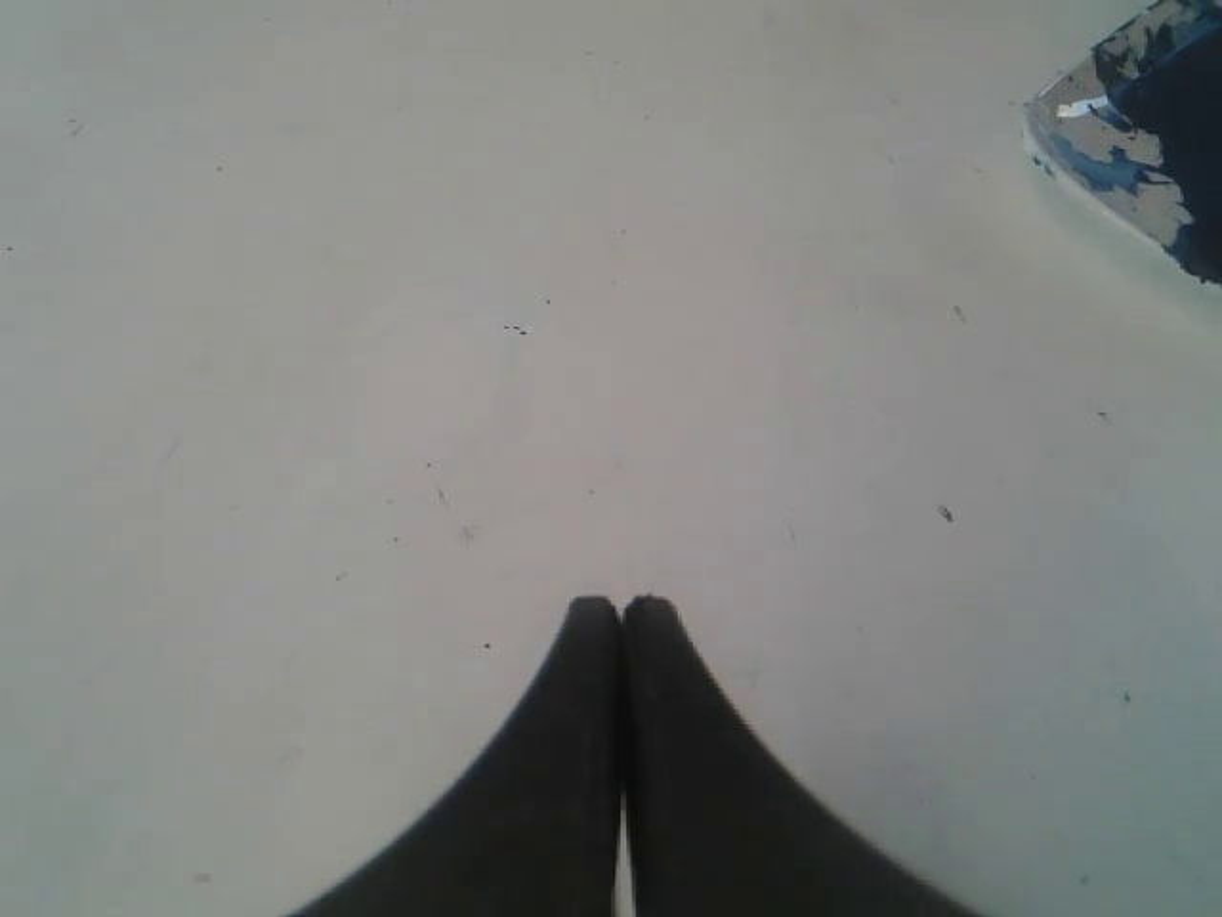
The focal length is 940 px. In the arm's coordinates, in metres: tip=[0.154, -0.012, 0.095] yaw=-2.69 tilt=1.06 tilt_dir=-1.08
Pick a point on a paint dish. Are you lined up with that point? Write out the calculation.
Paint dish: pixel (1117, 142)
Where the gripper would land if it went straight down: (650, 902)
Gap right in the picture: about 0.165 m
Gap up in the picture: about 0.224 m
Picture right, in the arm's axes = (cos(yaw), sin(yaw)) = (cos(-2.69), sin(-2.69)) = (-0.900, -0.436)
Picture up, in the arm's axes = (-sin(yaw), cos(yaw)) = (0.436, -0.900)
Move = gap right * picture right + gap up * picture up = 0.165 * (-0.900, -0.436) + 0.224 * (0.436, -0.900) = (-0.051, -0.274) m
New position = tip + move = (0.154, -0.012) + (-0.051, -0.274) = (0.103, -0.286) m
Distance to move = sqrt((-0.051)^2 + (-0.274)^2) = 0.279 m
Lined up (within 0.02 m)? 0.279 >= 0.02, so no
